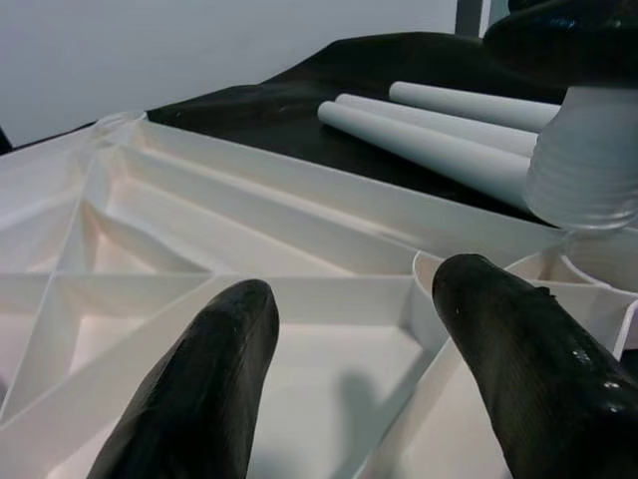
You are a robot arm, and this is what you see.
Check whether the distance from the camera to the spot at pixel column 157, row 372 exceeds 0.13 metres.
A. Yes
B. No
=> B.
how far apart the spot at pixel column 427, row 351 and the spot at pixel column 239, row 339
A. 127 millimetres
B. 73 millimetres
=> A.
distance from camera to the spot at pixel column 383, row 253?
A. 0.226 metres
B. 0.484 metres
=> A.
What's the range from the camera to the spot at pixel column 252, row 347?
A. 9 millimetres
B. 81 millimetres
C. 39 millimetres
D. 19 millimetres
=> B.
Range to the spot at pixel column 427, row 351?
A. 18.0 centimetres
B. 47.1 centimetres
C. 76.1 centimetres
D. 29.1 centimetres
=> A.
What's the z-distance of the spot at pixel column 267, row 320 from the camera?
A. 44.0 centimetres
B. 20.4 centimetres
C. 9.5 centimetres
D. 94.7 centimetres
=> C.
